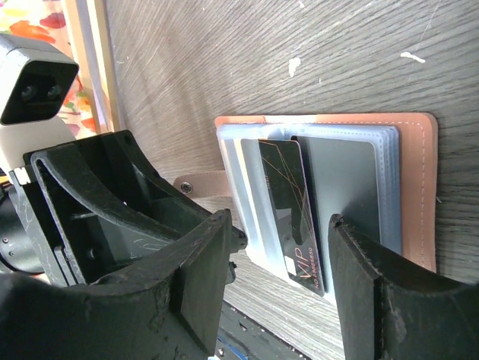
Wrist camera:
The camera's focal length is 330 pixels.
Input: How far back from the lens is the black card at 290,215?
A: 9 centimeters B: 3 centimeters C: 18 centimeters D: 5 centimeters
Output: C
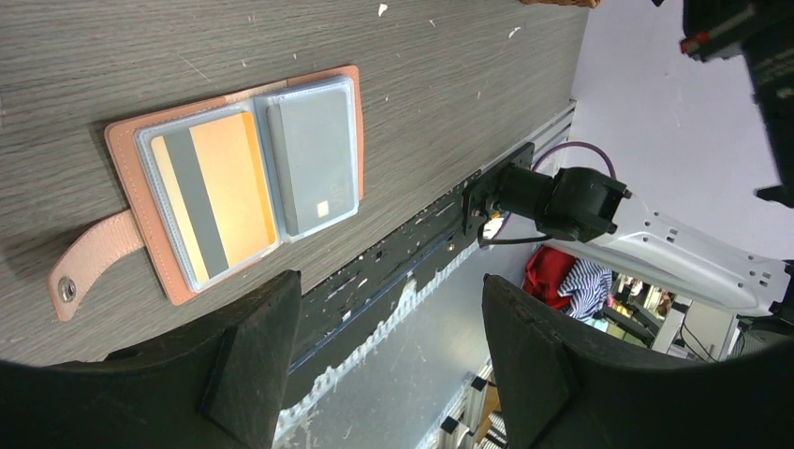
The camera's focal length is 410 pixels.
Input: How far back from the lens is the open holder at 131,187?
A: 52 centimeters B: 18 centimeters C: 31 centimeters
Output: B
